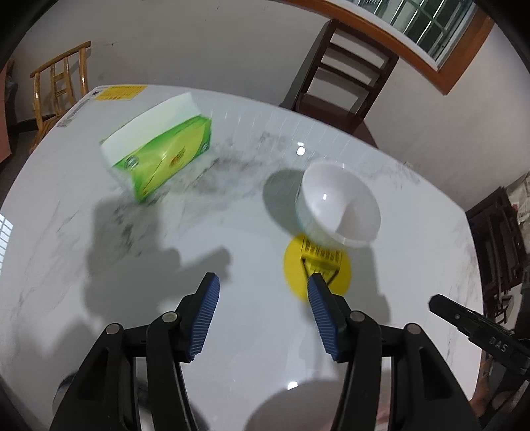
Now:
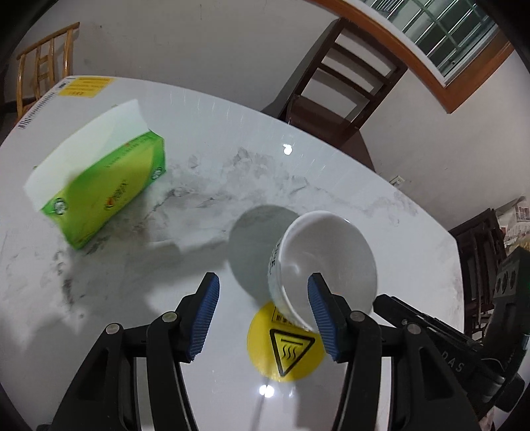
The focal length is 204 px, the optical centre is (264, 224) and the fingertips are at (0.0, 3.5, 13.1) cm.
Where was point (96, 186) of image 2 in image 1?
[165, 148]
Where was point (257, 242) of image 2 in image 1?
[285, 192]
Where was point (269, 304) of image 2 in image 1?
[300, 235]
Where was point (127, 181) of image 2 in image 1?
[186, 148]
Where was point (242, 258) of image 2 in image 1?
[274, 203]
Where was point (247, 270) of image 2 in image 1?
[280, 211]
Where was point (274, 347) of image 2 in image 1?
[306, 272]
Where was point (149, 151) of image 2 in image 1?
[202, 127]
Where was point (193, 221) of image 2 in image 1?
[235, 179]
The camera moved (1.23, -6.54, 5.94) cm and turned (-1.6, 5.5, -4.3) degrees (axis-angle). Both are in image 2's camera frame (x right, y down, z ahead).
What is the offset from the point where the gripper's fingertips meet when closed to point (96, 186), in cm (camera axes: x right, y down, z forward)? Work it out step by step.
Same point in image 1: (165, 148)
Lens distortion: too large to triangulate
Estimated depth ~ 11.7 cm
Right of the camera ~ -13.1 cm
Down from the camera ~ -3.0 cm
From the fingertips = (right, down, depth) - fingertips = (-13.1, -3.0, 11.7) - (0.0, 3.5, 13.1) = (-13.1, -6.5, -1.4) cm
Between the fingers? no
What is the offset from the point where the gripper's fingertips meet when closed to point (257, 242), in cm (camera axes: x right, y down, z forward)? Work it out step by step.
Same point in image 1: (285, 192)
Lens distortion: small
Without the rotation = (285, 192) rotated by (1.6, -5.5, 4.3) degrees = (268, 187)
Disparity in y = 187 - 242 = -55 px
Pixels from centre = 187 - 224 = -37 px
Depth = (focal length * move down - pixels from centre * move ahead) / disparity = (204 * (-6.54) - (-37) * 5.94) / (-55) = (-1334.16 - (-219.78)) / (-55) = -1114.38 / (-55) = 20.3 cm
Right of the camera = (x - centre x) * depth / focal length = (257 - 264) * 20.3 / 204 = -0.7 cm
Down from the camera = (y - centre y) * depth / focal length = (242 - 224) * 20.3 / 204 = 1.8 cm
From the fingertips = (right, down, depth) - fingertips = (-0.7, 1.8, 20.3) - (0.0, 3.5, 13.1) = (-0.7, -1.7, 7.2) cm
Between the fingers? no
